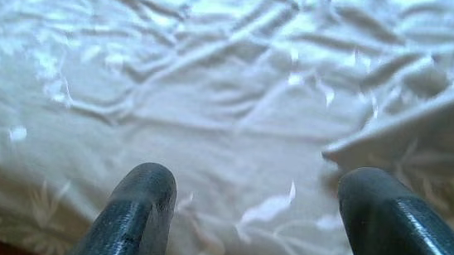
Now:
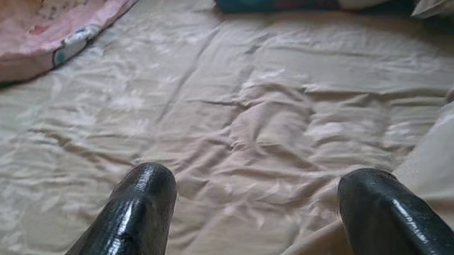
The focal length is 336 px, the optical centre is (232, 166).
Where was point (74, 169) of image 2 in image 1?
[115, 16]
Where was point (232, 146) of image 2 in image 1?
[300, 6]
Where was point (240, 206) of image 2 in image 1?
[307, 78]
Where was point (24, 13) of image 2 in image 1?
out of view
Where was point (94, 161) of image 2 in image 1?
[137, 9]
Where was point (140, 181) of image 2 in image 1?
on the gripper
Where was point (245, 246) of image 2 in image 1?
[311, 122]
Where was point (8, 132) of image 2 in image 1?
out of view
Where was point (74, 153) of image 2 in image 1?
out of view
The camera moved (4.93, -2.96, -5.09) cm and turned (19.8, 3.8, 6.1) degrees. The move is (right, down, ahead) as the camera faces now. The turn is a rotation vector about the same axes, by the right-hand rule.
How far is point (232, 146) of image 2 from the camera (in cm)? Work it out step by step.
Same point in image 1: (300, 6)
Lens distortion: small
Corrected for the turn = (300, 6) rotated by (-19.8, -3.8, -6.1) degrees = (262, 129)
Disparity in x = 262 - 232 = 30 px
Pixels from centre = 262 - 232 = 30 px
Depth = (focal length * move right - pixels from centre * move ahead) / disparity = (336 * 4.93 - 30 * (-5.09)) / 30 = (1656.48 - (-152.7)) / 30 = 1809.18 / 30 = 60.3 cm
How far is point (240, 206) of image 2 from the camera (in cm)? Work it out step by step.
Same point in image 1: (307, 78)
Lens distortion: small
Corrected for the turn = (307, 78) rotated by (-19.8, -3.8, -6.1) degrees = (278, 190)
Disparity in x = 278 - 240 = 38 px
Pixels from centre = 278 - 232 = 46 px
Depth = (focal length * move right - pixels from centre * move ahead) / disparity = (336 * 4.93 - 46 * (-5.09)) / 38 = (1656.48 - (-234.14)) / 38 = 1890.62 / 38 = 49.8 cm
